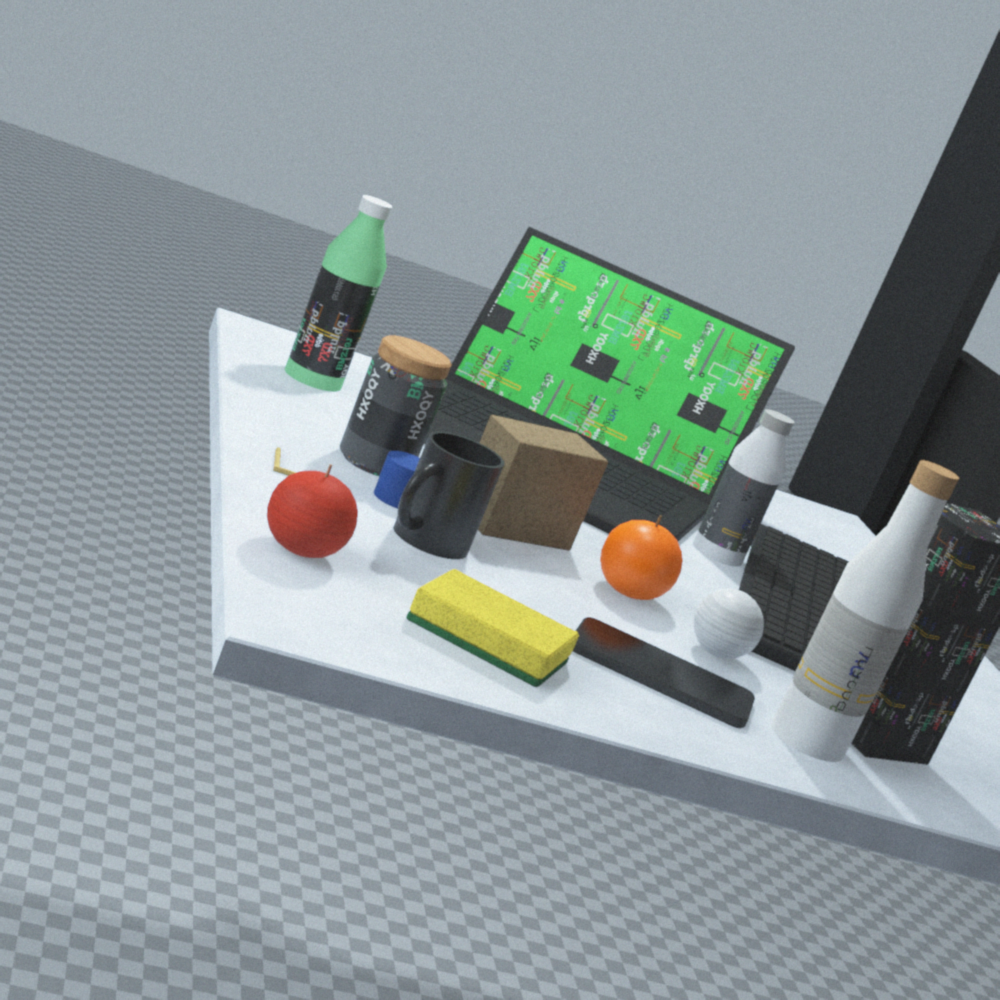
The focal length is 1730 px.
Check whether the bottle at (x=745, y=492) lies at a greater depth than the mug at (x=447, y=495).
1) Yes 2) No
1)
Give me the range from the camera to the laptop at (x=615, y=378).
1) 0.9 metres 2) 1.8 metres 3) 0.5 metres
2)
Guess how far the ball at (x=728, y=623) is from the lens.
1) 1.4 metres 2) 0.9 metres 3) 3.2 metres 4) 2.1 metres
1)
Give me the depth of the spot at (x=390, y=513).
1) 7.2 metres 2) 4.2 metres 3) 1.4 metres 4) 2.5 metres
3)
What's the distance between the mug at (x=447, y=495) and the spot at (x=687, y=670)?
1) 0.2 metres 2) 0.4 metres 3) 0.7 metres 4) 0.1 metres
1)
